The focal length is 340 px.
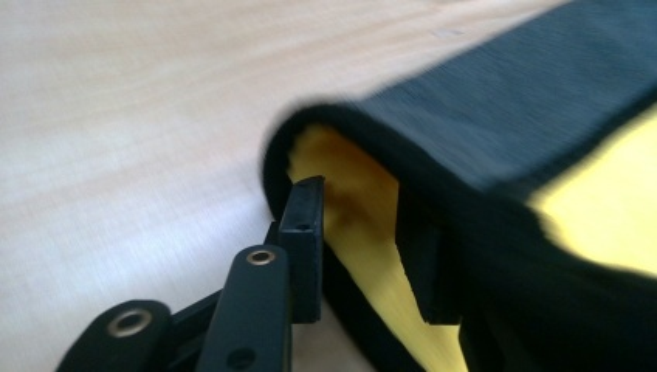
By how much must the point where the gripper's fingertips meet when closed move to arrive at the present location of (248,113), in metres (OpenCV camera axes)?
(-0.043, -0.038, 0.029)

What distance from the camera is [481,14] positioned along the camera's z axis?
19.8 cm

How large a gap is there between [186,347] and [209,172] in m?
0.077

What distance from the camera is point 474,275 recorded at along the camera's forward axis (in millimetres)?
64

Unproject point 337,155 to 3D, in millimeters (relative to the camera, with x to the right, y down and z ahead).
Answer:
(2, -9, 102)

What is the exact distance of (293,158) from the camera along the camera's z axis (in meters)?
0.105

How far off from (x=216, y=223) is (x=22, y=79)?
0.347 ft

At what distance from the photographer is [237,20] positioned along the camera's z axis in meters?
0.171

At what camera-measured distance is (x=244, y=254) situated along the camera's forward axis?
0.069 meters

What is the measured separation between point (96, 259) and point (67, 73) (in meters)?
0.087

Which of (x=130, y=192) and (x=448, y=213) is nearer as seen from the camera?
(x=448, y=213)

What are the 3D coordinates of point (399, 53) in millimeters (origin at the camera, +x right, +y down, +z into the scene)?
(36, -68, 172)

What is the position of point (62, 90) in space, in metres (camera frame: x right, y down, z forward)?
(-0.109, -0.039, 0.137)

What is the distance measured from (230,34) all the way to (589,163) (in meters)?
0.175

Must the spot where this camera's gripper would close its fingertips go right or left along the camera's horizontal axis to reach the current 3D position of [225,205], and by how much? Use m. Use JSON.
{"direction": "left", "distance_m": 0.047}

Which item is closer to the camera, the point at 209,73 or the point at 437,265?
the point at 437,265

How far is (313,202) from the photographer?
85mm

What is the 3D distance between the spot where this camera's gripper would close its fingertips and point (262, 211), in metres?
0.033

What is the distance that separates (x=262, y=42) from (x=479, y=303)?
0.150 meters

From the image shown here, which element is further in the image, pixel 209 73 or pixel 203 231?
pixel 209 73

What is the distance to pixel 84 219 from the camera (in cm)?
11.3

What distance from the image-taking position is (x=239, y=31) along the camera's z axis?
16.6 cm

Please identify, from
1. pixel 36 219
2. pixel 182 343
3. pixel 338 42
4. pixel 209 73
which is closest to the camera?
pixel 182 343

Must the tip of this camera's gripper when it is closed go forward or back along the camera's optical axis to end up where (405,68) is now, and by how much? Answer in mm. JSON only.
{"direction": "forward", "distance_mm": 53}

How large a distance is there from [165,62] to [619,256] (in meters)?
0.195

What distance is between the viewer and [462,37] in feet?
0.606

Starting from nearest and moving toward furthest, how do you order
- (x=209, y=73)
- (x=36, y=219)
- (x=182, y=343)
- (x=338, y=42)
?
1. (x=182, y=343)
2. (x=36, y=219)
3. (x=209, y=73)
4. (x=338, y=42)
